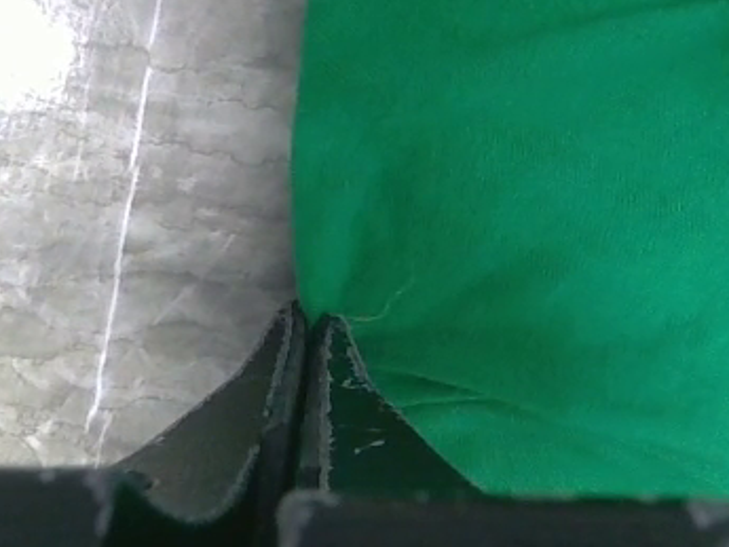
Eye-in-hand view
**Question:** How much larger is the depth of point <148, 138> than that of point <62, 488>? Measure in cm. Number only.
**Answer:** 9.7

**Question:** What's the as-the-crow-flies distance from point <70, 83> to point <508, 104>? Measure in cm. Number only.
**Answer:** 7.0

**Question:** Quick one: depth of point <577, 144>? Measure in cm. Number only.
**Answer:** 14.3

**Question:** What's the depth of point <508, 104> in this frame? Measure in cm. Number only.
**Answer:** 13.7

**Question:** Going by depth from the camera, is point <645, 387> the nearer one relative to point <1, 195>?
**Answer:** no

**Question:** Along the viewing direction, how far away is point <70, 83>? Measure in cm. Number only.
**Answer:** 12.4

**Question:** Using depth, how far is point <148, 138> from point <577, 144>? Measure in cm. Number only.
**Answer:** 7.2

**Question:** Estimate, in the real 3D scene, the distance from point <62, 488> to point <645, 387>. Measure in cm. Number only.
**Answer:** 15.9

